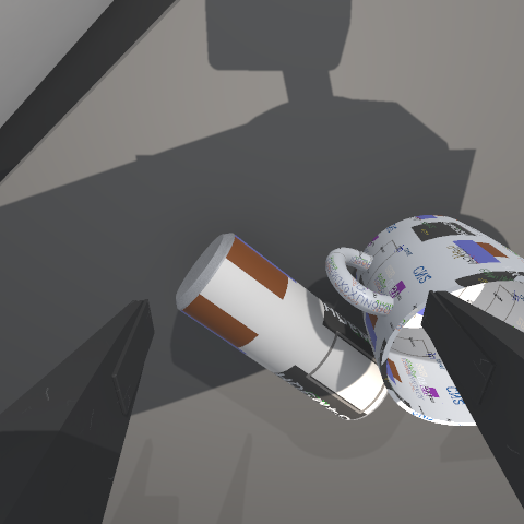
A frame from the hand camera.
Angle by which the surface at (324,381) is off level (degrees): 3°
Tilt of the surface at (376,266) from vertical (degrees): 2°
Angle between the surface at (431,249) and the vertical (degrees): 2°
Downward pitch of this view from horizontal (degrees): 63°
